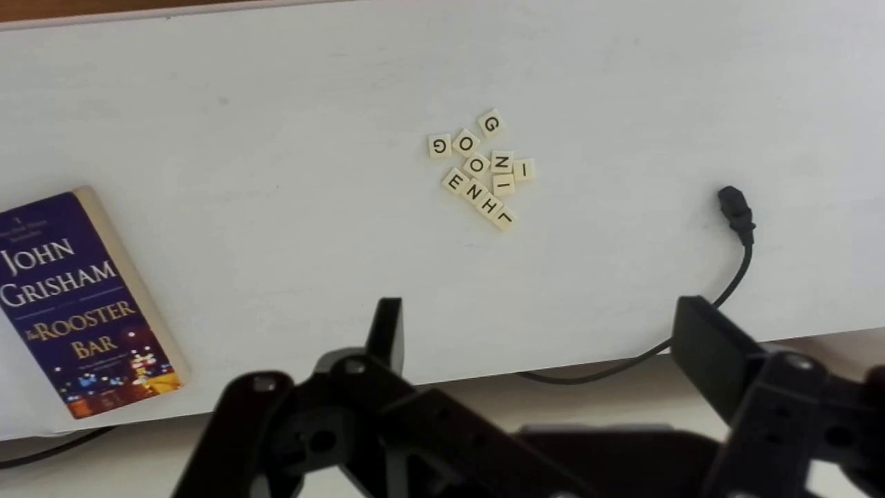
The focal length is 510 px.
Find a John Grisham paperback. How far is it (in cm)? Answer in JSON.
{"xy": [76, 297], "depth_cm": 42.8}
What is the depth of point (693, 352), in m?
0.149
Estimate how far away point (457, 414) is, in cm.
9.2
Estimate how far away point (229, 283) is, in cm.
46.4
